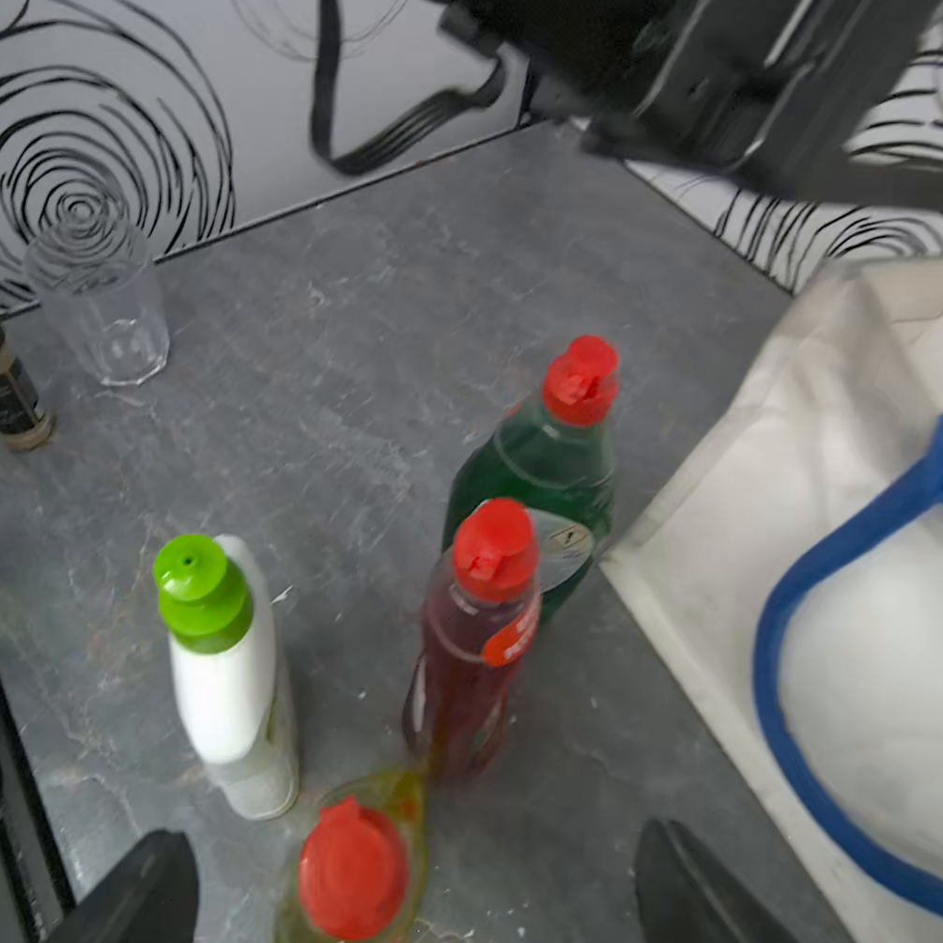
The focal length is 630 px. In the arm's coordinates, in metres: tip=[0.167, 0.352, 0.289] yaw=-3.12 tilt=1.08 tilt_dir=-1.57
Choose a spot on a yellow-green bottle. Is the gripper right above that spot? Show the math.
Yellow-green bottle: at (348, 919)
Going straight down, the gripper lands at: (403, 901)
Error right in the image ≈ -0.014 m
Error up in the image ≈ -0.004 m
Image right, in the arm's axes = (cos(yaw), sin(yaw)) = (cos(-3.12), sin(-3.12)) = (-1.000, -0.022)
Image up, in the arm's axes = (-sin(yaw), cos(yaw)) = (0.022, -1.000)
Move = error right × image right + error up × image up = -0.014 × (-1.000, -0.022) + (-0.004) × (0.022, -1.000) = (0.014, 0.004) m
Goal = tip + move = (0.167, 0.352) + (0.014, 0.004) = (0.181, 0.356) m
Distance to move = √(0.014² + 0.004²) = 0.015 m
Lined up (within 0.02 m)? 0.015 < 0.02, so yes
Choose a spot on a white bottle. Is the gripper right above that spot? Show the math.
White bottle: at (231, 677)
Going straight down, the gripper lands at: (403, 901)
Error right in the image ≈ -0.063 m
Error up in the image ≈ 0.066 m
Image right, in the arm's axes = (cos(yaw), sin(yaw)) = (cos(-3.12), sin(-3.12)) = (-1.000, -0.022)
Image up, in the arm's axes = (-sin(yaw), cos(yaw)) = (0.022, -1.000)
Move = error right × image right + error up × image up = -0.063 × (-1.000, -0.022) + 0.066 × (0.022, -1.000) = (0.064, -0.065) m
Goal = tip + move = (0.167, 0.352) + (0.064, -0.065) = (0.231, 0.287) m
Distance to move = √(0.064² + (-0.065)²) = 0.091 m
Lined up (within 0.02 m)? 0.091 ≥ 0.02, so no
